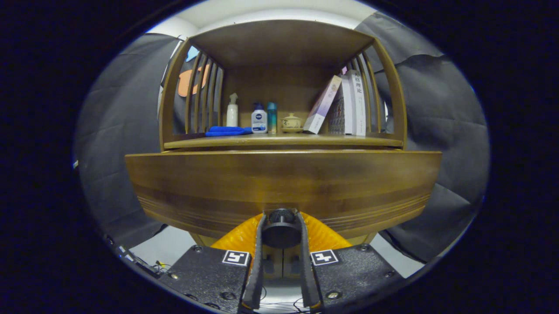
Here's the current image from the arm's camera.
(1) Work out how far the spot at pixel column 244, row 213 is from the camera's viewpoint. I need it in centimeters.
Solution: 14.4 cm.
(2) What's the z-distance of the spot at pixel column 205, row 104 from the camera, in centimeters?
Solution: 39.8 cm.
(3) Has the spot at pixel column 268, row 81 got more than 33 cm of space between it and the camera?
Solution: Yep.
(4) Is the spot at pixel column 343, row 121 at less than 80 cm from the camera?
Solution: Yep.
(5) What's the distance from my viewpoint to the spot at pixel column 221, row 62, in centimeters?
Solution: 39.8 cm.
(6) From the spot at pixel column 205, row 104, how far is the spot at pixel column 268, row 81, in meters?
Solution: 0.288 m.
